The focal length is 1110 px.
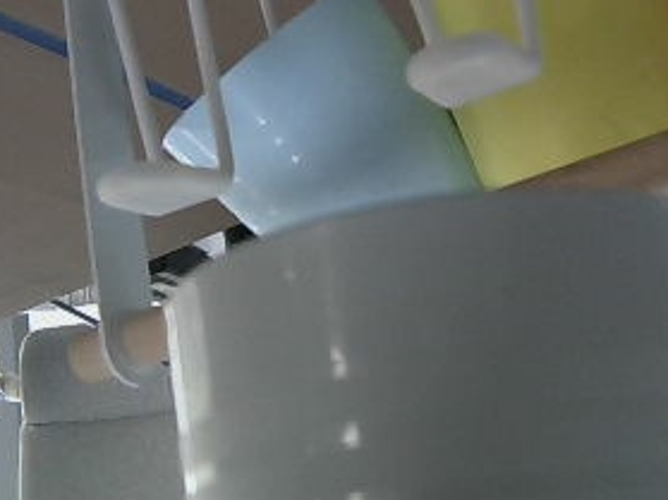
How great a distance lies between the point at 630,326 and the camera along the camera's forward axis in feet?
0.362

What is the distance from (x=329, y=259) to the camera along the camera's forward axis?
0.112 m

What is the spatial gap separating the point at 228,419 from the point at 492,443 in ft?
0.095

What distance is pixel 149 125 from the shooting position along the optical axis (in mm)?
242

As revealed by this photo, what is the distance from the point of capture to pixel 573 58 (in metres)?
0.265

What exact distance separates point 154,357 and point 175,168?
0.236ft

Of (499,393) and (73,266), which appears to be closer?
(499,393)

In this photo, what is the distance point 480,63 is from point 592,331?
0.083m

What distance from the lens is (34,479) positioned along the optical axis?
6.720 ft

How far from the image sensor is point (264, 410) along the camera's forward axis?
0.376ft

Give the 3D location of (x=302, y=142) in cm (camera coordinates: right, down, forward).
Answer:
(-0.8, -2.8, 28.9)

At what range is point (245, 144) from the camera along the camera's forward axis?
294 millimetres

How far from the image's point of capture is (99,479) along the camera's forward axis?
2084 millimetres

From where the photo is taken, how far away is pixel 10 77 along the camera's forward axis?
479 millimetres

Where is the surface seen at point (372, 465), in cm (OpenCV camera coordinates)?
(0.4, 2.1, 10.8)

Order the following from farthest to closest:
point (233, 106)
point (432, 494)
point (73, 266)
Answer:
1. point (73, 266)
2. point (233, 106)
3. point (432, 494)

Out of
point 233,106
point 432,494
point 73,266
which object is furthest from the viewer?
point 73,266

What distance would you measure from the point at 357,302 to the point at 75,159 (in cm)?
47.6

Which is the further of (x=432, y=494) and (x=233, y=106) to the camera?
(x=233, y=106)

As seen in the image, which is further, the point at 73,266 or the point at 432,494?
the point at 73,266

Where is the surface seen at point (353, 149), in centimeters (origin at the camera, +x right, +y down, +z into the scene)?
(0.5, -2.6, 28.8)

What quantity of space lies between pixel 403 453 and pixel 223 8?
14.48 inches
